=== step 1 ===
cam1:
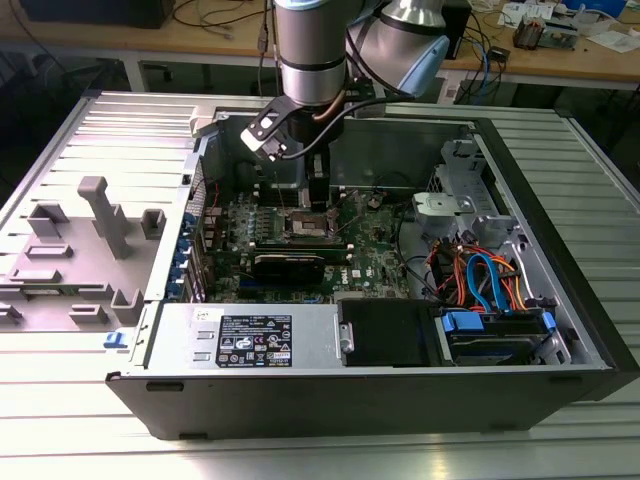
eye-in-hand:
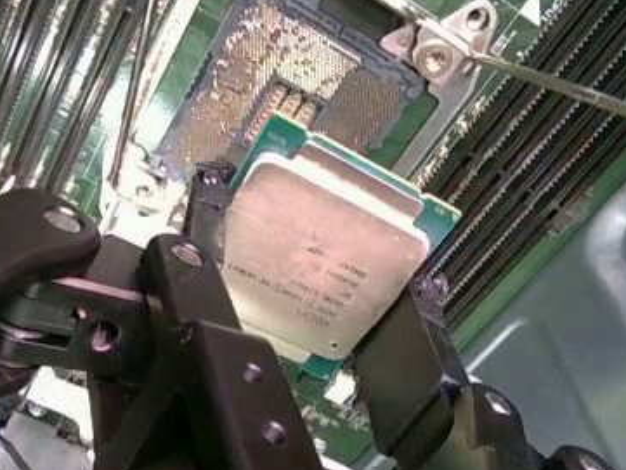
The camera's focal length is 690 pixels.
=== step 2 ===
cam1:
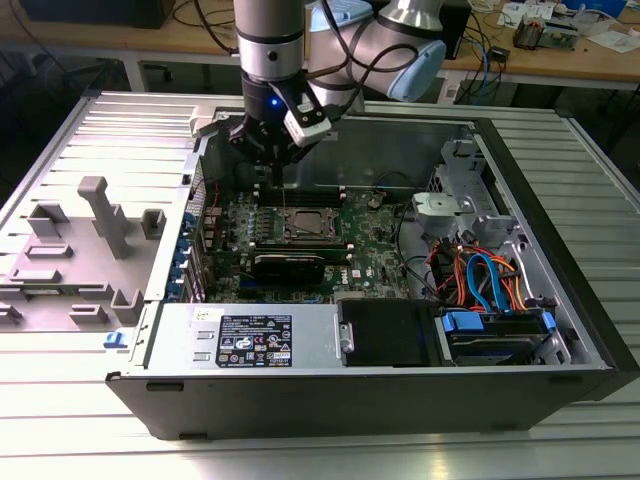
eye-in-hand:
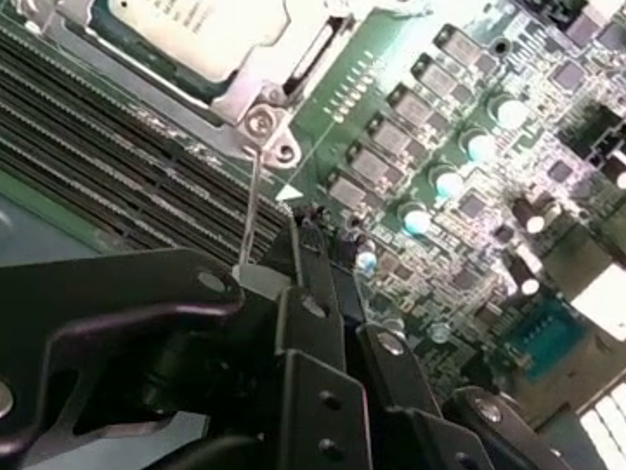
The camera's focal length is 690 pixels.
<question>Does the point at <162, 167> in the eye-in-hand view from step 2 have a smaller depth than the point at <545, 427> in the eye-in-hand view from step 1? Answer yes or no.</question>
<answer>no</answer>
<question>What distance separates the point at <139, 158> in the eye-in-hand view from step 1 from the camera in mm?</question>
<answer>~188 mm</answer>
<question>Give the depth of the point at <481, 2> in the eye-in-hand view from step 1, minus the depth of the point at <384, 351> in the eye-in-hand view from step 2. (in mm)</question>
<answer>48 mm</answer>
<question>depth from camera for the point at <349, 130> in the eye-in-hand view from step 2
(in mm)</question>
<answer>~212 mm</answer>
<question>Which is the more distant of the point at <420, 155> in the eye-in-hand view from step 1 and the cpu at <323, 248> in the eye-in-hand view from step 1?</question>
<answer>the point at <420, 155> in the eye-in-hand view from step 1</answer>
